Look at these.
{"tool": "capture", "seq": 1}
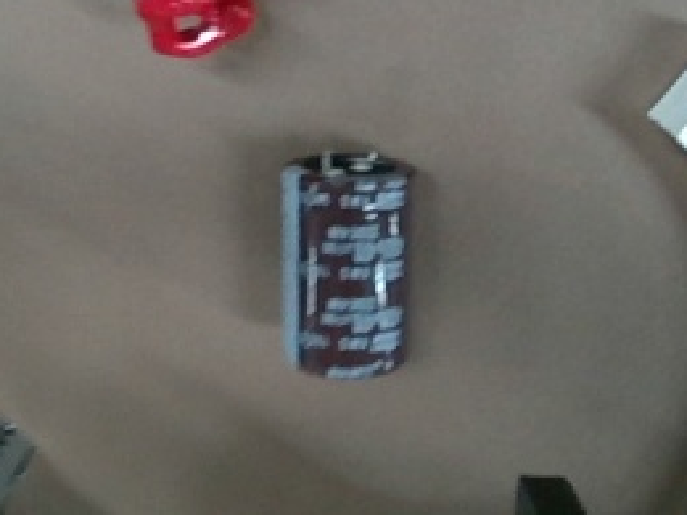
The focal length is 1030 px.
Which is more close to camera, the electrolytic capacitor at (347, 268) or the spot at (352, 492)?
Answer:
electrolytic capacitor at (347, 268)
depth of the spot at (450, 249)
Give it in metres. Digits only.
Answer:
0.255
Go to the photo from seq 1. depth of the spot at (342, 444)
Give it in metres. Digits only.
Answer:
0.271
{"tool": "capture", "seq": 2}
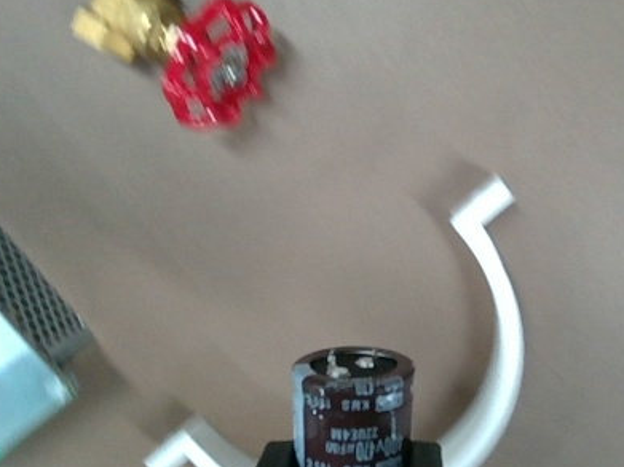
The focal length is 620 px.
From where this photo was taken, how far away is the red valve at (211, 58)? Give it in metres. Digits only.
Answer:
0.226
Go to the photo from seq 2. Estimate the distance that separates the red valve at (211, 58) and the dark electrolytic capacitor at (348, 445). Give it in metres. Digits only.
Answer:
0.145
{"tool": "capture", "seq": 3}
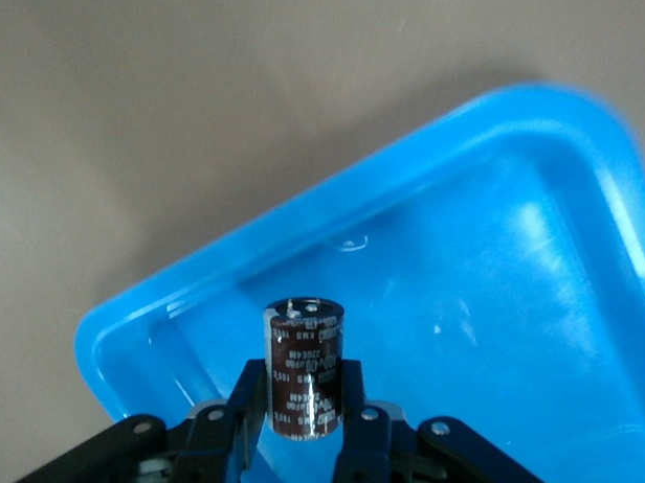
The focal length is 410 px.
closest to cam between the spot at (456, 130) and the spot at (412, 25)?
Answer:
spot at (456, 130)
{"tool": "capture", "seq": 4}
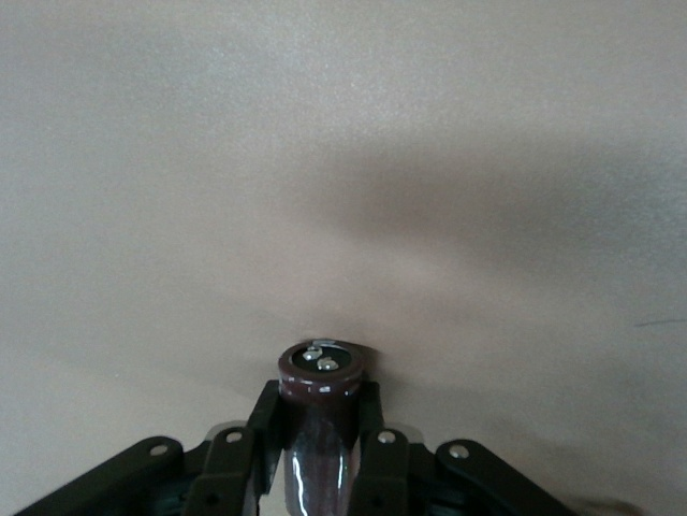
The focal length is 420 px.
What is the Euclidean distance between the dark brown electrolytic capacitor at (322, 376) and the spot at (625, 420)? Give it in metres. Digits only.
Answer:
0.107
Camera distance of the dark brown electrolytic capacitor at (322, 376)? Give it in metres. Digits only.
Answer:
0.137
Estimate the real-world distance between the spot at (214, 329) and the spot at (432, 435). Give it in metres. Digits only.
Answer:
0.097
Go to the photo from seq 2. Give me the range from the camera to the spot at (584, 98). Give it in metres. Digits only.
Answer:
0.244
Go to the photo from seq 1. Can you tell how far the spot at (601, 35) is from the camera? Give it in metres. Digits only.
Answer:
0.239
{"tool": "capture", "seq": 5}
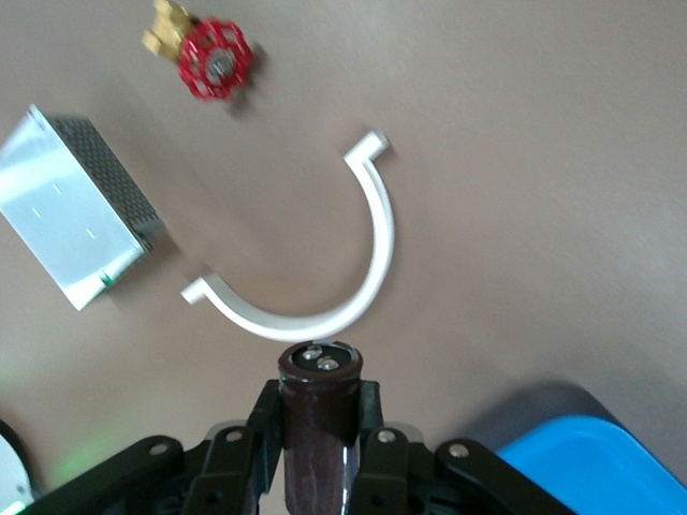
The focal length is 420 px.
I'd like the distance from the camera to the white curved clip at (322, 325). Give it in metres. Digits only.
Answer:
0.306
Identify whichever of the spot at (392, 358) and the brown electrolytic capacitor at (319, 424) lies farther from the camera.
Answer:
spot at (392, 358)
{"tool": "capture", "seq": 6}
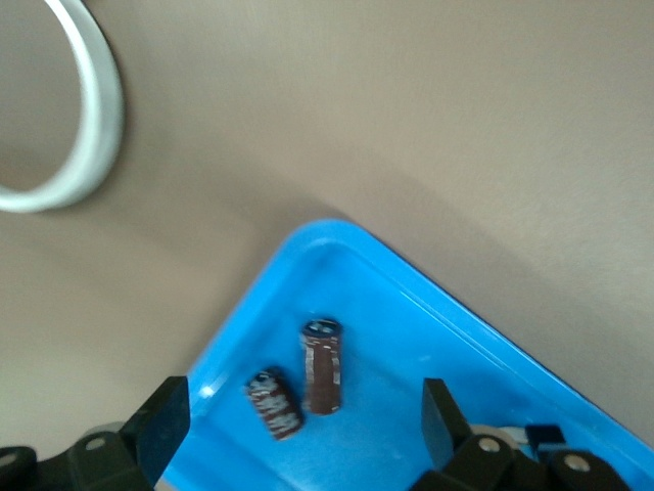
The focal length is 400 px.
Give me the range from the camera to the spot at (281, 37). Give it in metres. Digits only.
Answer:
0.246
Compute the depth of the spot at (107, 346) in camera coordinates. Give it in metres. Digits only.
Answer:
0.330
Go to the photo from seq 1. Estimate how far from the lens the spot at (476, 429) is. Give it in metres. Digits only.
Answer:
0.269
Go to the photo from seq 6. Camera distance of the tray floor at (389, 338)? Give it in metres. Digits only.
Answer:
0.282
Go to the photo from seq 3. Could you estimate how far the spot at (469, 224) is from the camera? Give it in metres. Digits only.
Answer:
0.169
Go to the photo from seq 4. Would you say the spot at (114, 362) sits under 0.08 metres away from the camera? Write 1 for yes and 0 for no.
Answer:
0
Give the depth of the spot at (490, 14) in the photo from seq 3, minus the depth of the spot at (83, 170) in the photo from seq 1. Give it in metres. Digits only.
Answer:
-0.100
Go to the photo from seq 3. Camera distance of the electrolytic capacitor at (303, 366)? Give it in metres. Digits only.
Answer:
0.143
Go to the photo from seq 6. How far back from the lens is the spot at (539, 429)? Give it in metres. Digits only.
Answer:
0.274
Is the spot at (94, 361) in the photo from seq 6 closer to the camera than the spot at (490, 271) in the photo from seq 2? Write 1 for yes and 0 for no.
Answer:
0
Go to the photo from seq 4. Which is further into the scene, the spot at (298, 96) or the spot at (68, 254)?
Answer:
spot at (68, 254)
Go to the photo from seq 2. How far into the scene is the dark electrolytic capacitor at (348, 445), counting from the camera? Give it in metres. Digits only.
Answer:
0.143
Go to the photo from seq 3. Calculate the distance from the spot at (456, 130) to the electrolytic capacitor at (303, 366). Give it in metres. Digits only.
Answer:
0.096
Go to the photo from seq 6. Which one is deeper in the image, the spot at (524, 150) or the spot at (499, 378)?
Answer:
spot at (499, 378)
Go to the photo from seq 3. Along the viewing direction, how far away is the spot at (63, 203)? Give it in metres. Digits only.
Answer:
0.220
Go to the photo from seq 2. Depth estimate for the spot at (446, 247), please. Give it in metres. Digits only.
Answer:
0.264
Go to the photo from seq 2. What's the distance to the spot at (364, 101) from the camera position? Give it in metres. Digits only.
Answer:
0.261
